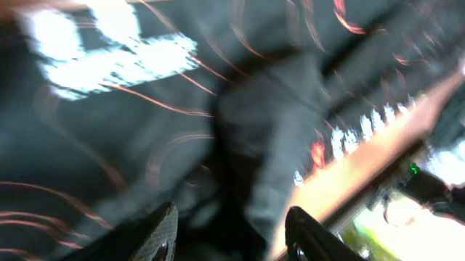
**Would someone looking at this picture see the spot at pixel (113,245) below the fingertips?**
yes

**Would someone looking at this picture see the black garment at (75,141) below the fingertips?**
no

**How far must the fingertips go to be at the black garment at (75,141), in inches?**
2.7 in

